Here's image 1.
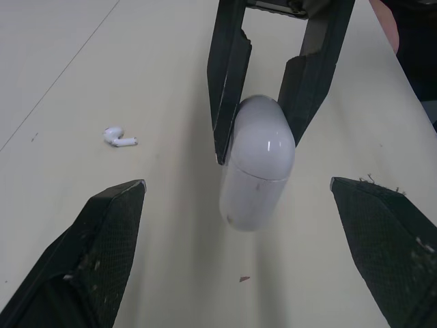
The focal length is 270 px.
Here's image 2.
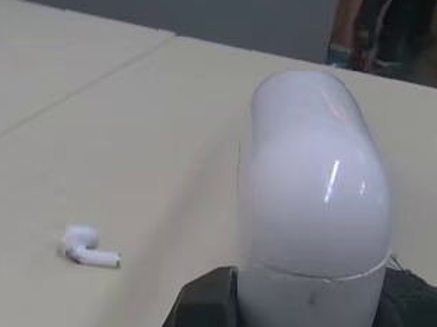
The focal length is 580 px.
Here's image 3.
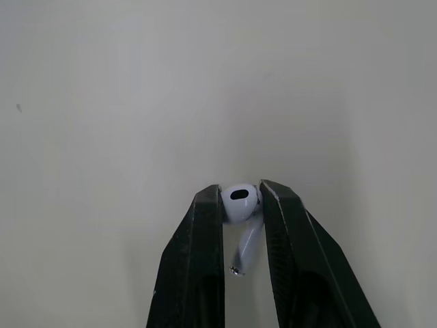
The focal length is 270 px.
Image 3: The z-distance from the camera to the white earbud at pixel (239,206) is 3.6 inches.
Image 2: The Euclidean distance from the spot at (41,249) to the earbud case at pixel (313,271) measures 8.2 inches.
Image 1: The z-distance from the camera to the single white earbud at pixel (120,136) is 9.0 inches.
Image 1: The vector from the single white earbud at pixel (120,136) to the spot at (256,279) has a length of 6.2 inches.
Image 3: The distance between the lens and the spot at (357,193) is 4.6 inches.
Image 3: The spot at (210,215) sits 2.9 inches from the camera.
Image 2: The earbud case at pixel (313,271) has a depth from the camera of 2.7 inches.
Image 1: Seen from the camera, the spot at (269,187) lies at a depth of 3.2 inches.
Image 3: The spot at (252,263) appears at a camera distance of 4.1 inches.
